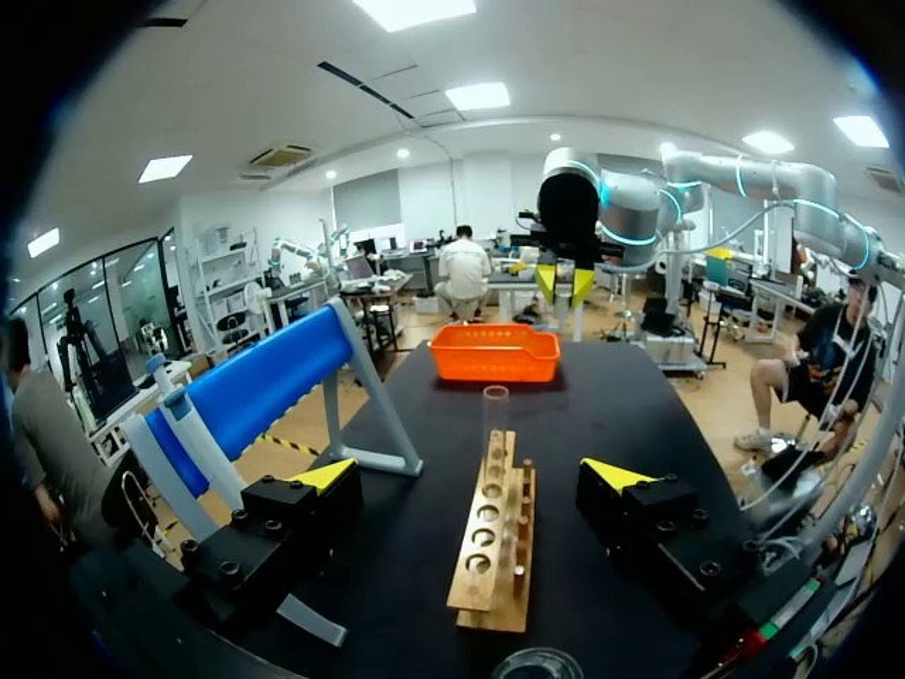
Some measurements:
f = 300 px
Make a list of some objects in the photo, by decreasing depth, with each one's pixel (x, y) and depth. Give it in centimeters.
- orange plastic basket: [504, 352], 63.9 cm
- wooden test tube rack: [491, 580], 19.8 cm

